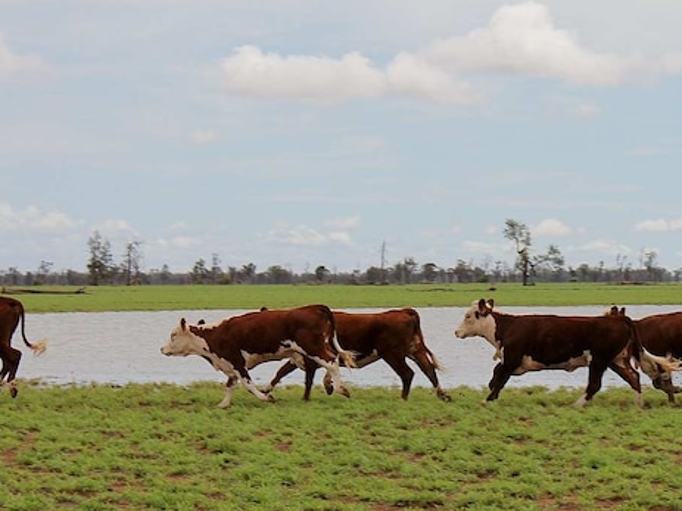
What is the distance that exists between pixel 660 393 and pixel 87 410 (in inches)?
371

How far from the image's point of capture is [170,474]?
13439 millimetres

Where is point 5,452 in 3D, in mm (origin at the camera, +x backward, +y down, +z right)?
(-14552, 2347, -3985)

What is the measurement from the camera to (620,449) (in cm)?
1429

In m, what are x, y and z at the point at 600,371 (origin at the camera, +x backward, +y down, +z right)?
(-17.94, 1.75, 3.88)

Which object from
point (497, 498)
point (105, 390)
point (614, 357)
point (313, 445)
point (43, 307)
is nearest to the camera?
point (497, 498)

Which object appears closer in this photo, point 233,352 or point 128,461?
point 128,461

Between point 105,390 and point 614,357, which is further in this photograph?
point 105,390

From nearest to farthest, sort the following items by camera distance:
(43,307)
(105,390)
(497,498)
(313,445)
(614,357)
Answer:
1. (497,498)
2. (313,445)
3. (614,357)
4. (105,390)
5. (43,307)

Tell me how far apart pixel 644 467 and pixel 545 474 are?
1.19 metres

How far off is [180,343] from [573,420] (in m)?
6.64

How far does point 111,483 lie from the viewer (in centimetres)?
1296

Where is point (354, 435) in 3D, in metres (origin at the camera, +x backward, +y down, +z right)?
(-15.60, 2.32, 0.17)

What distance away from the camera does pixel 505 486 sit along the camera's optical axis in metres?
12.6

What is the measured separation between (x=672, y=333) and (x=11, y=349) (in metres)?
10.6

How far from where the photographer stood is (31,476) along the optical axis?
1325 centimetres

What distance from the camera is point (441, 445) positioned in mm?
14837

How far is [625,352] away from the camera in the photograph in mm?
18043

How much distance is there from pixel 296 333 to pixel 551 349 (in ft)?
12.9

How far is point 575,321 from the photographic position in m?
18.1

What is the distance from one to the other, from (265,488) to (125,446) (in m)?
2.97

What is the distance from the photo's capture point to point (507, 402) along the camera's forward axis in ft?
61.5

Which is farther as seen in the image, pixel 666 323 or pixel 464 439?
pixel 666 323
